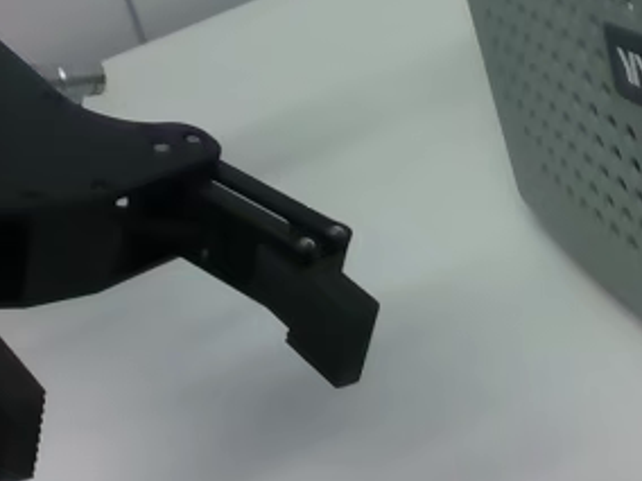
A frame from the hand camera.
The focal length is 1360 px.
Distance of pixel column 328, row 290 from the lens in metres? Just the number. 0.305
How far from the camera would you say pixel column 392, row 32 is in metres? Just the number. 0.704
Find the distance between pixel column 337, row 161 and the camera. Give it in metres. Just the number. 0.597
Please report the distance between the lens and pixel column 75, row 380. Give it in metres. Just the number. 0.507
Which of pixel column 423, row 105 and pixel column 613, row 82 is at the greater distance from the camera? pixel column 423, row 105
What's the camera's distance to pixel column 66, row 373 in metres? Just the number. 0.511
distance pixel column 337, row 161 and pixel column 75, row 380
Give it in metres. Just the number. 0.158
